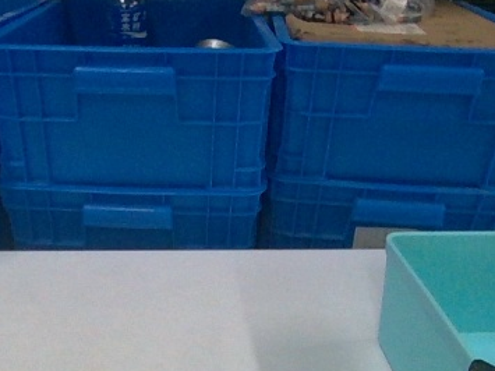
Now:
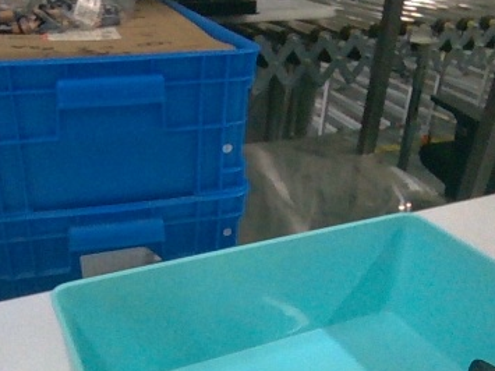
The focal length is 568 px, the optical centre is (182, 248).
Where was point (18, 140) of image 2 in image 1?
[333, 113]
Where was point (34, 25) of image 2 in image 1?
[344, 16]
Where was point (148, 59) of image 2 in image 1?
[471, 52]
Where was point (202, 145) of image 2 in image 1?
out of view
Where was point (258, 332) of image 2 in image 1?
out of view
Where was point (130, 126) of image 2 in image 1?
[436, 113]
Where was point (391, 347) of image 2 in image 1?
out of view
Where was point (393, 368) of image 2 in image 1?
out of view
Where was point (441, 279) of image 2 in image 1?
out of view
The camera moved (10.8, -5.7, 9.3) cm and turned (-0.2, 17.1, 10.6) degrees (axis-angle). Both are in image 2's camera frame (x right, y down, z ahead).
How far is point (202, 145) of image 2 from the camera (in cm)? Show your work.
In image 1: out of view, so can't triangulate
Depth by eye ≈ 61.4 cm
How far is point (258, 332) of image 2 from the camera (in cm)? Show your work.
In image 1: out of view, so can't triangulate
Depth by eye ≈ 47.7 cm
